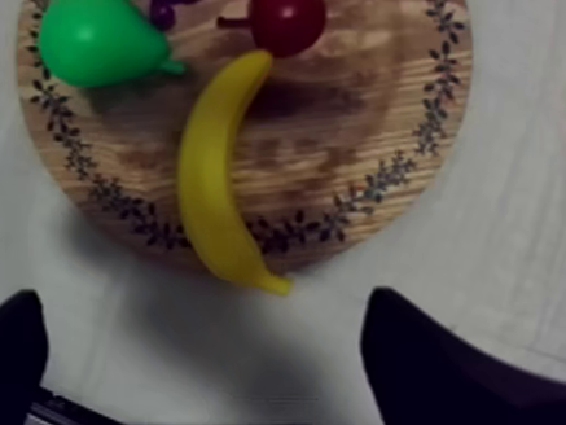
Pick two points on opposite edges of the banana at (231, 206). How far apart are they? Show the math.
True size ≈ 12.4 cm
Opposite edges: (220, 70), (238, 283)
Size in the image = √((238 − 220)² + (283 − 70)²) = 214 px
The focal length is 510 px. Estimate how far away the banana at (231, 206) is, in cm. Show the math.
Distance from the camera = focal length × true size / size in the image = 510 × 12.4 / 214 = 29.6 cm
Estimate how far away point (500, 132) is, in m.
0.304
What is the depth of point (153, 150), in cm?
31.9
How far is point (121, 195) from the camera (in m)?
0.316
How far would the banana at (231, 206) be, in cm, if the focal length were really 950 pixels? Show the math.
Distance from the camera = focal length × true size / size in the image = 950 × 12.4 / 214 = 55.0 cm
